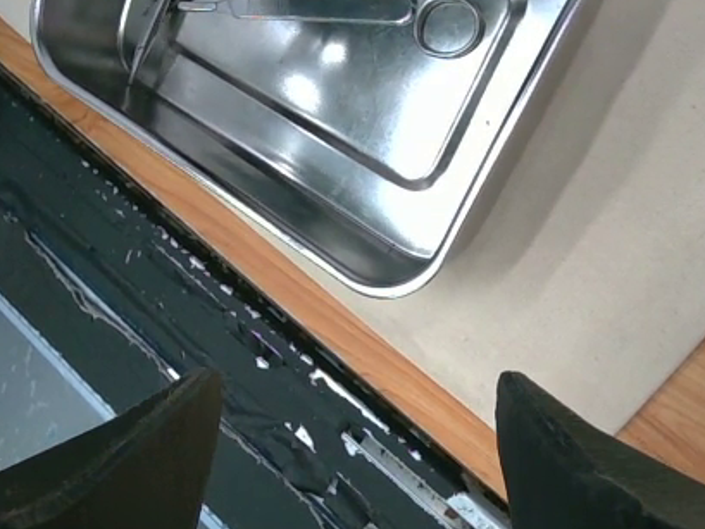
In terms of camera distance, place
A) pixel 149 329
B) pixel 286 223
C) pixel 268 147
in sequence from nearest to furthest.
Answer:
pixel 286 223, pixel 268 147, pixel 149 329

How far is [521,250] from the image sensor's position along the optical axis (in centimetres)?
26.6

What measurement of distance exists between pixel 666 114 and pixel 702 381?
9.8 cm

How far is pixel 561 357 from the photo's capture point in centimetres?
26.2

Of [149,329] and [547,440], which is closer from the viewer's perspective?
[547,440]

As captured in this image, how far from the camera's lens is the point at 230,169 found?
1.000 feet

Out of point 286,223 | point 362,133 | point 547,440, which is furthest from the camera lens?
point 362,133

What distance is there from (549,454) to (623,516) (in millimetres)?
29

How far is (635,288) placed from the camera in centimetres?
24.5

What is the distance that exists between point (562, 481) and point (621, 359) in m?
0.174

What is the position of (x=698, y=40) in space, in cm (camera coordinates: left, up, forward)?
(-11.8, 7.7, 22.6)

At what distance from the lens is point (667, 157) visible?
9.25 inches

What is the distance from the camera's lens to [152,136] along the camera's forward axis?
29.8 centimetres

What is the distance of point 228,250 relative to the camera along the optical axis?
347 mm

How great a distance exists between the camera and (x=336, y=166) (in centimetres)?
30.4

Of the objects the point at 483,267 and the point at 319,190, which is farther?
the point at 319,190

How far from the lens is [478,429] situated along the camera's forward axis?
0.941 feet

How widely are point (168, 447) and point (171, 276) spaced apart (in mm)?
269

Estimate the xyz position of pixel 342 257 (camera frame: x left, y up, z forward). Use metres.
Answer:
(0.004, 0.002, 0.265)

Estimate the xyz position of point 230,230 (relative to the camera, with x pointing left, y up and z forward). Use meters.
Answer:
(0.061, 0.017, 0.344)

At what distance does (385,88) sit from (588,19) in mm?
86

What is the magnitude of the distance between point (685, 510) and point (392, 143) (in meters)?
0.233
